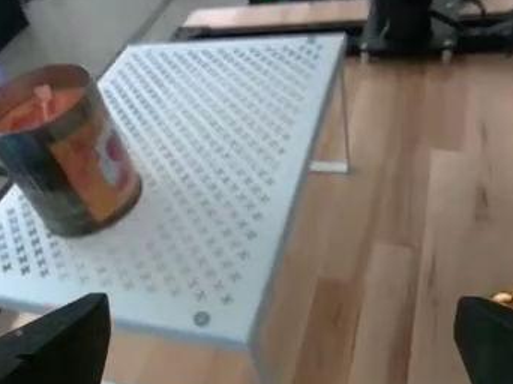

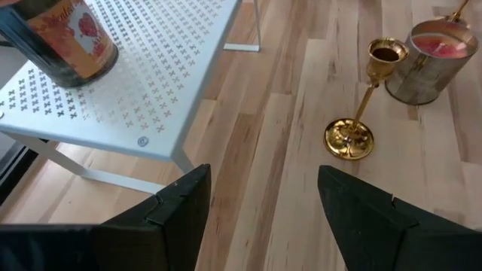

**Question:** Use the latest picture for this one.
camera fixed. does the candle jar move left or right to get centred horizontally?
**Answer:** Left.

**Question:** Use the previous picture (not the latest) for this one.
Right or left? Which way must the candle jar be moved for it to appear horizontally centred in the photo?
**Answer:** Right.

